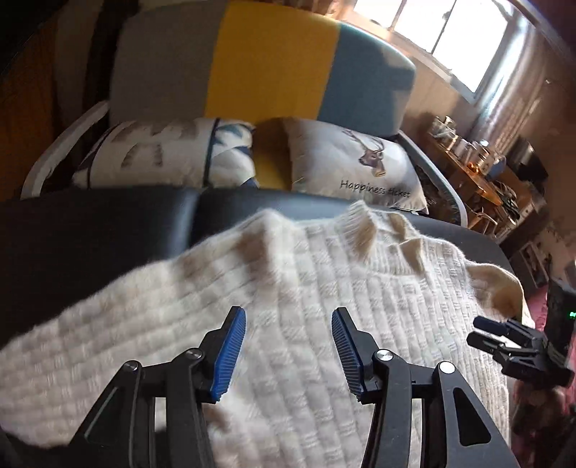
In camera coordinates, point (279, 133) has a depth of 69.1 centimetres.
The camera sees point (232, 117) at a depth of 62.8 centimetres.
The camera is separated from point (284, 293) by 19.1 centimetres.
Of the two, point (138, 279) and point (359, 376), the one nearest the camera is point (359, 376).
